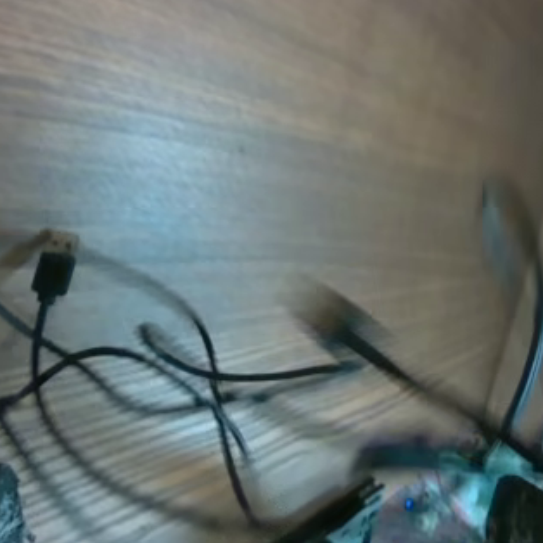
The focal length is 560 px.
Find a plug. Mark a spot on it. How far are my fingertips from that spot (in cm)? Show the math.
Where the fingertips would meet: at (256, 497), depth: about 9.5 cm
Plug: at (51, 281), depth: about 25.7 cm
Forward = object depth - fingertip depth = 25.7 - 9.5 = 16.2 cm
Right of the fingertips: about -9.6 cm
Down from the fingertips: about -4.2 cm
Straight-line distance = sqrt(forward^2 + right^2 + down^2) = sqrt(16.2^2 + (-9.6)^2 + (-4.2)^2) = 19.3 cm
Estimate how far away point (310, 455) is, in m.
0.504
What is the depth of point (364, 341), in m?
0.516
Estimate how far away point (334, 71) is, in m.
0.368
